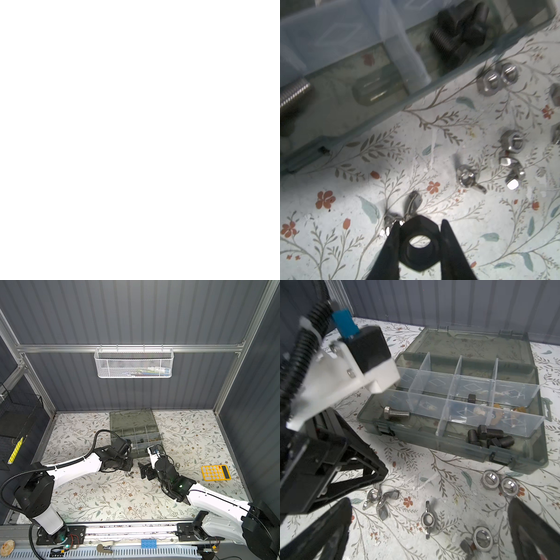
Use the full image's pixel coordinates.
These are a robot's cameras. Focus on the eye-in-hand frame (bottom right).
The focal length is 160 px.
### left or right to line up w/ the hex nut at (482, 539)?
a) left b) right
b

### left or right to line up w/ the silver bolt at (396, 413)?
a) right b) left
b

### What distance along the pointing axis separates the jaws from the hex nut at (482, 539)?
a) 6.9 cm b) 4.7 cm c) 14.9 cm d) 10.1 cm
b

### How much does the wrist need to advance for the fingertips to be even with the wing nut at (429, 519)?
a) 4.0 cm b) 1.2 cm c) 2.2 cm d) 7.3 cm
d

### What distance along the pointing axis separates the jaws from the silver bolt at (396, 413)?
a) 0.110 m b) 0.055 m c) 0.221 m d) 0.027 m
c

